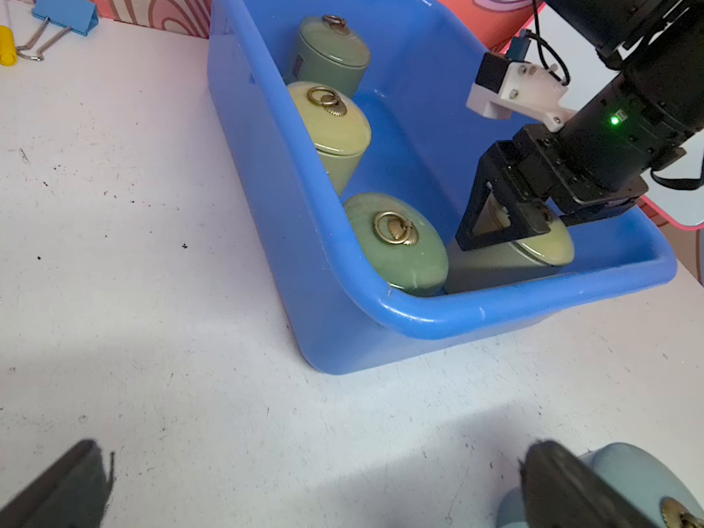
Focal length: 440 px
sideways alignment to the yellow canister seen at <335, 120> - 1.6 cm right
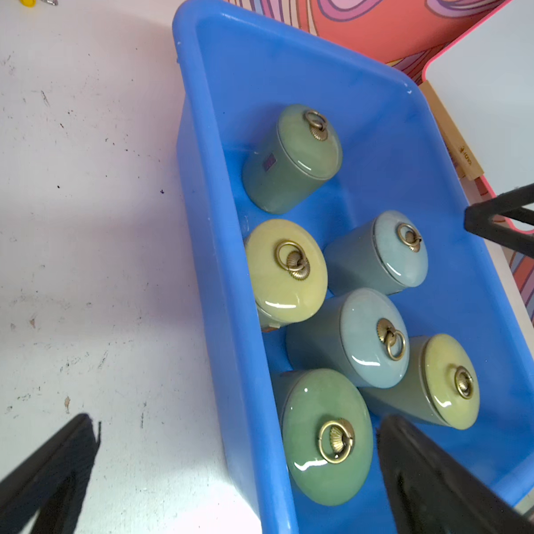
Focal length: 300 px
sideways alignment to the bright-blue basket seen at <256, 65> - 1.9 cm right
